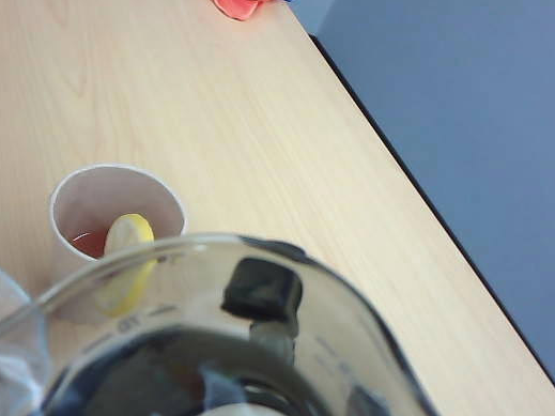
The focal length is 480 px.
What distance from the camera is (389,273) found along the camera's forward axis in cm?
49.0

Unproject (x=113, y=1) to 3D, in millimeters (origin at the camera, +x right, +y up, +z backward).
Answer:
(-201, 254, -601)

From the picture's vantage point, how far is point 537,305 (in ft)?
4.972

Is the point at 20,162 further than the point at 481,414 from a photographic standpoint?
No

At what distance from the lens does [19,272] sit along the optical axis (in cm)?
32.9

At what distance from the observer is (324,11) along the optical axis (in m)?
2.382

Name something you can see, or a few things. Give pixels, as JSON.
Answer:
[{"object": "measuring cup", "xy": [244, 382]}]

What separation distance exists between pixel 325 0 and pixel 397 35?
519 mm

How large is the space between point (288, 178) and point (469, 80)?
4.605ft

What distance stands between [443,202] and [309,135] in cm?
135.4

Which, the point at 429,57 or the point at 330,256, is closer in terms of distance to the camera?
the point at 330,256

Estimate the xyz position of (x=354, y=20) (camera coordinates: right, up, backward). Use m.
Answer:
(0.349, 0.850, -2.223)

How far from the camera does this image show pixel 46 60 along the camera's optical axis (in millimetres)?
479

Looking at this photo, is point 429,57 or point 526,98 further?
point 429,57

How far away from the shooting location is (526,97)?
4.978 ft

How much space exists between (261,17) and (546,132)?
3.597 feet

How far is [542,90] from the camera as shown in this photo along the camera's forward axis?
4.832 ft

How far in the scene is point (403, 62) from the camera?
1.961 meters
